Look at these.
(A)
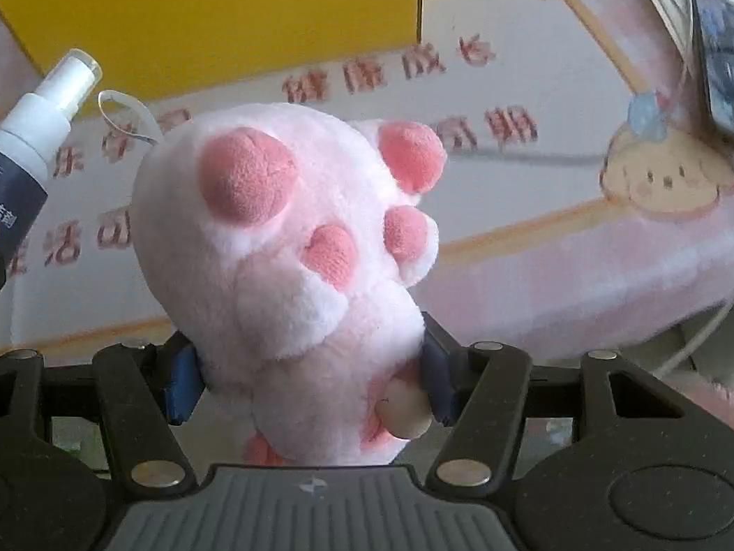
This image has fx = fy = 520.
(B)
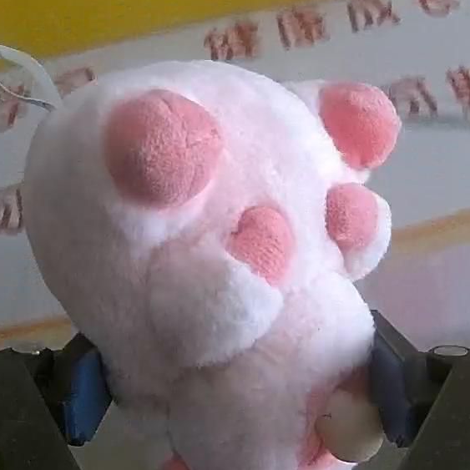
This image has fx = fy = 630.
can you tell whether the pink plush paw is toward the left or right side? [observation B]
left
